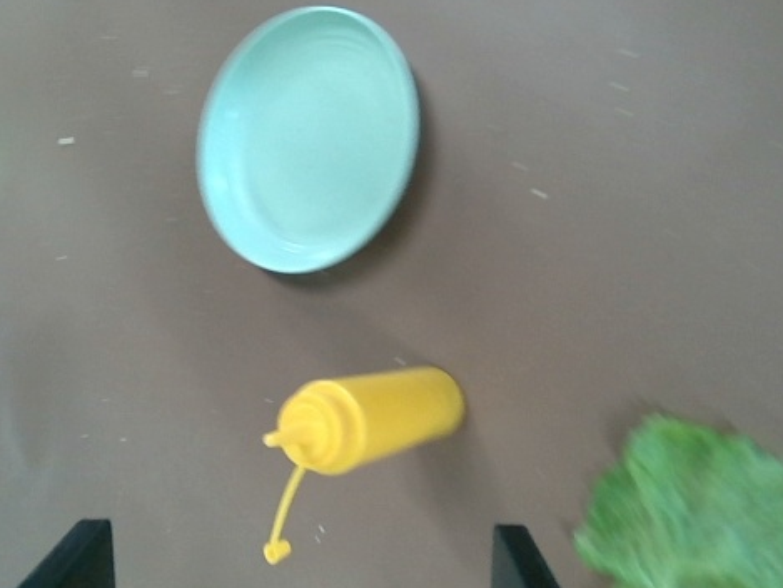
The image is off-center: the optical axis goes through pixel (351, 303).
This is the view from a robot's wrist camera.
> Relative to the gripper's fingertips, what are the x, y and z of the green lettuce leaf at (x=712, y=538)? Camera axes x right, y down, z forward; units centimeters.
(20.1, 6.4, 17.4)
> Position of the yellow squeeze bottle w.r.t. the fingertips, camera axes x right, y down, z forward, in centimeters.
(0.6, 0.0, 15.2)
